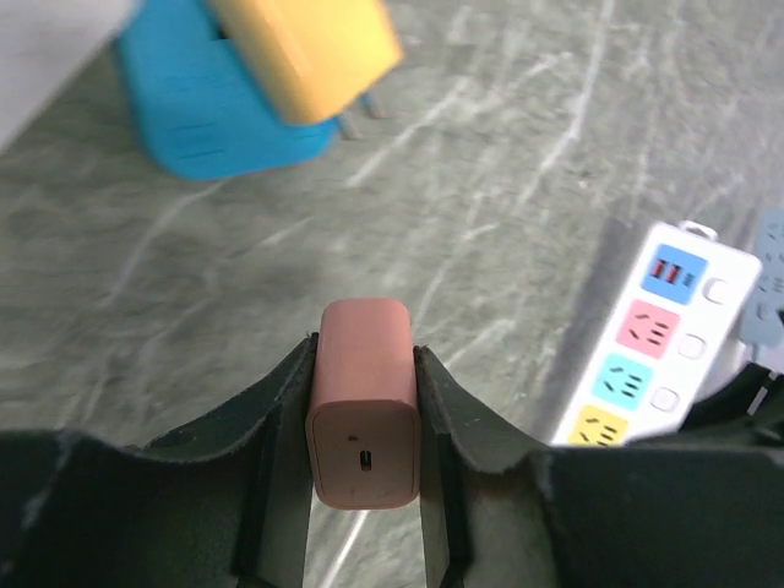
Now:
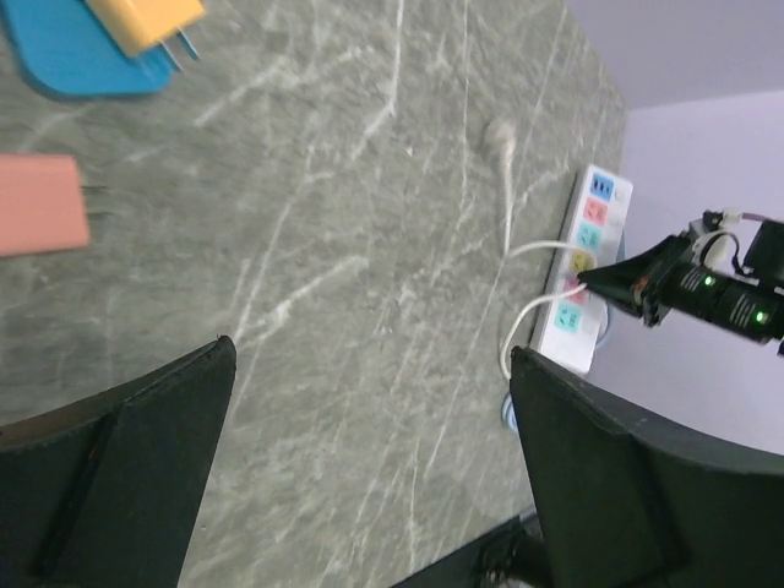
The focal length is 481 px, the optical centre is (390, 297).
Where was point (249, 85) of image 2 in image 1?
[419, 123]
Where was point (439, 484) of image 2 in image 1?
hidden
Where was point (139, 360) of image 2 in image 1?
hidden
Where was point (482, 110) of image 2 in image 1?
[671, 120]
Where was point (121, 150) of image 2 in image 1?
[257, 232]
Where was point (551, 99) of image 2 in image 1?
[747, 95]
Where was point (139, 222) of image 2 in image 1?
[270, 320]
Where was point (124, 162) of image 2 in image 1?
[259, 247]
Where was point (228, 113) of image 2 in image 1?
[389, 164]
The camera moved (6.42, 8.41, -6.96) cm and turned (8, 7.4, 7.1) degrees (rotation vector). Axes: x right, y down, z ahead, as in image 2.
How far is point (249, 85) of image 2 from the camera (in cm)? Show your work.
In image 1: (419, 123)
Lens distortion: small
With the camera's turn undone = (419, 123) rotated by (-8, -7.4, -7.1) degrees = (340, 197)
Shift in y = 197 - 85 = 112 px
Pixels from centre = 197 - 297 = -100 px
Depth = (focal length × move down - pixels from centre × move ahead) / shift = (481 × 8.41 - (-100) × (-6.96)) / 112 = (4045.21 - 696) / 112 = 3349.21 / 112 = 29.9 cm
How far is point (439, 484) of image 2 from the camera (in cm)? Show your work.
In image 1: hidden, so can't triangulate
Depth by eye ≈ 51.8 cm
